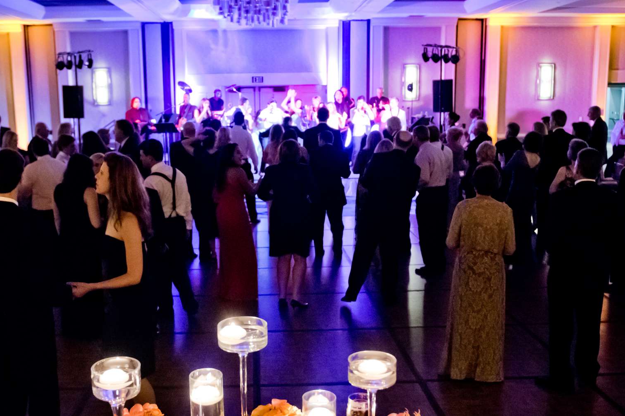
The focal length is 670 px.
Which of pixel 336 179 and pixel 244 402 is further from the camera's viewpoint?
pixel 336 179

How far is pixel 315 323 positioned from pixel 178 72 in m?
11.4

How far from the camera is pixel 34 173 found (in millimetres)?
5531

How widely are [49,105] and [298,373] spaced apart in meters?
13.1

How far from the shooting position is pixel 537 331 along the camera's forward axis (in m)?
5.30

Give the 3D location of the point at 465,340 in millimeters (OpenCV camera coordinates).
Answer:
(969, 842, 4284)

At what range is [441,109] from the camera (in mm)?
13600

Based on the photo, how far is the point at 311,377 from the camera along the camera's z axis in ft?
14.3

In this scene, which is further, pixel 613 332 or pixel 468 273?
pixel 613 332

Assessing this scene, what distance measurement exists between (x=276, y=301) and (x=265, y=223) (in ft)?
11.7

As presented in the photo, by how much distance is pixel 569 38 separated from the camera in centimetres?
1572

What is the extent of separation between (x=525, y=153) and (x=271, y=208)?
2956 mm

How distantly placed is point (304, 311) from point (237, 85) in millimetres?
10859

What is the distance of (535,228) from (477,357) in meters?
4.83

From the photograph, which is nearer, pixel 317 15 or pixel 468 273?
pixel 468 273

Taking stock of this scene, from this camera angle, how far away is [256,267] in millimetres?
5745

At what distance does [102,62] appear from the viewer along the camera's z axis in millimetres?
15423

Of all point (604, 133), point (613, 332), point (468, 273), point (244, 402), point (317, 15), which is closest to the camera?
point (244, 402)

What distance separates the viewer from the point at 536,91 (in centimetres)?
1582

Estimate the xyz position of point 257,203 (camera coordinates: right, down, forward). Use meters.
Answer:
(-0.99, -0.08, 11.89)

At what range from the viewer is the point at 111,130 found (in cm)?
1456

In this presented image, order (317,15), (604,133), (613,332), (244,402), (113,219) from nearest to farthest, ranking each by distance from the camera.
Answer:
(244,402) → (113,219) → (613,332) → (604,133) → (317,15)

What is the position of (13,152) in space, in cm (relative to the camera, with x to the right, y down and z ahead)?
(-116, -22, 255)
